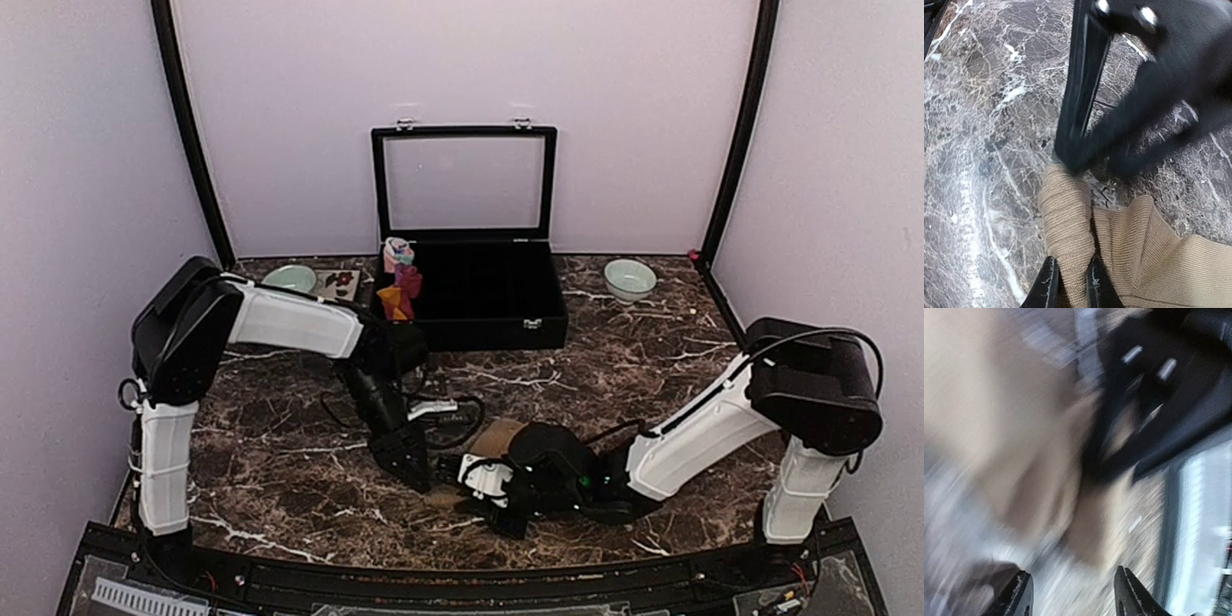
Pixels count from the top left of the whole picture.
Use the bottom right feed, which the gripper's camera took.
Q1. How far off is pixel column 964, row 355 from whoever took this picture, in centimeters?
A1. About 7.7 cm from the camera.

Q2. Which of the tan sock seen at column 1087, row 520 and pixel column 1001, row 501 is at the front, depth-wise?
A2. pixel column 1001, row 501

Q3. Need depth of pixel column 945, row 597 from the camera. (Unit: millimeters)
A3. About 69 mm from the camera.

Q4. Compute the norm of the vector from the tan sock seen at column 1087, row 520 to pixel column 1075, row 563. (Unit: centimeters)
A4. Estimated: 2.6 cm.

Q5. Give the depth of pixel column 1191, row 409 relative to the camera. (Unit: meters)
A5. Roughly 0.075 m.

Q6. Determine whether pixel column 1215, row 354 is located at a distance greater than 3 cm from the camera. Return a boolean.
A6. True

